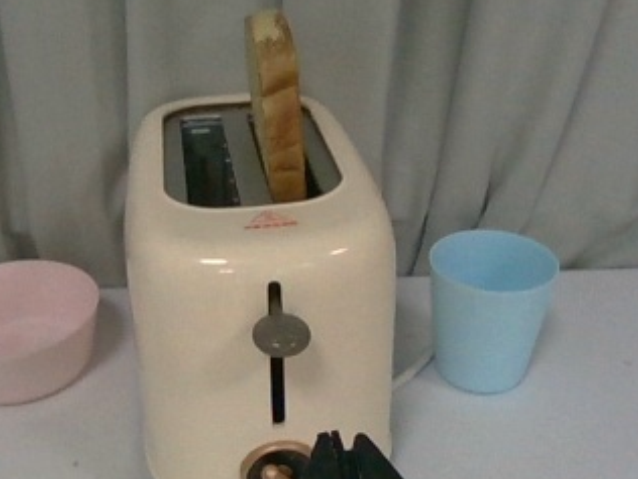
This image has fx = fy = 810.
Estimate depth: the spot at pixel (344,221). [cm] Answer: 36.6 cm.
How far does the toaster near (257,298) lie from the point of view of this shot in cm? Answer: 34.7 cm.
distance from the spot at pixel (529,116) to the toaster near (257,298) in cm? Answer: 28.9 cm.
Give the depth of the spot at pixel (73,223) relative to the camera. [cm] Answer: 56.8 cm.
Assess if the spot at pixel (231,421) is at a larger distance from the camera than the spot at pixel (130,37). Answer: No.
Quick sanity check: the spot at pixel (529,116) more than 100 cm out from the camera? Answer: No.
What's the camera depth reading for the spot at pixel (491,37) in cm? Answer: 51.9 cm.
